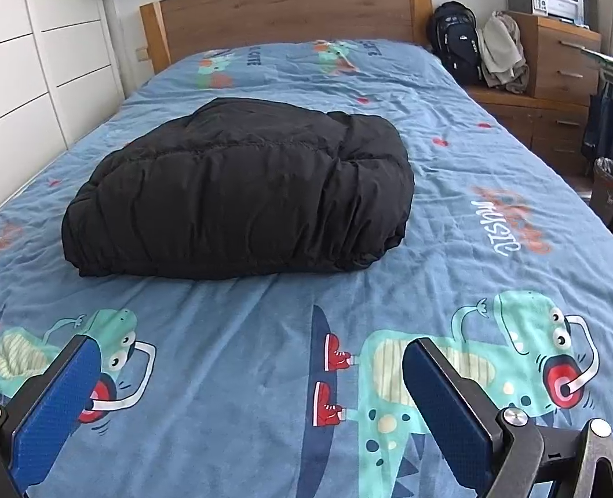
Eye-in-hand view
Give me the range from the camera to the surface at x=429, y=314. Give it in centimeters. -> 38.4 cm
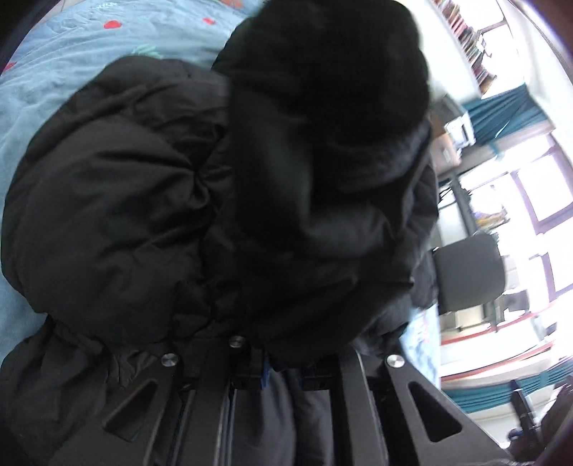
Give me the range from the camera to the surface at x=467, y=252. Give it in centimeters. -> 94.3 cm
